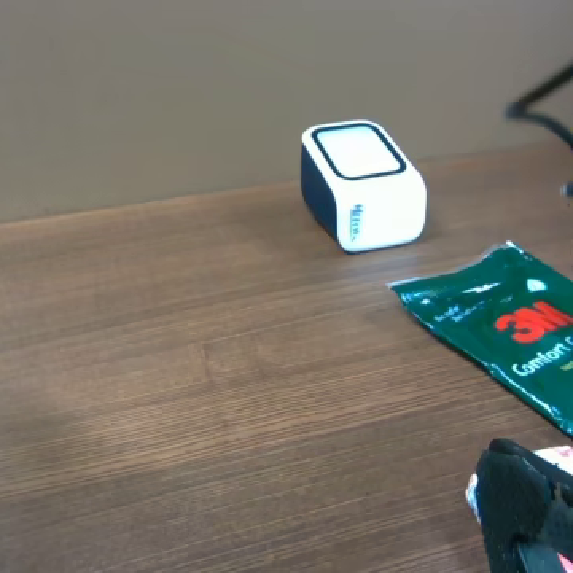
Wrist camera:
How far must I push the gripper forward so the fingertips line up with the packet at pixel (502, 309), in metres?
0.260 m along the approach axis.
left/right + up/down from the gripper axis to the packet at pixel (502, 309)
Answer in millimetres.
You'd move 209 mm right and 107 mm down.
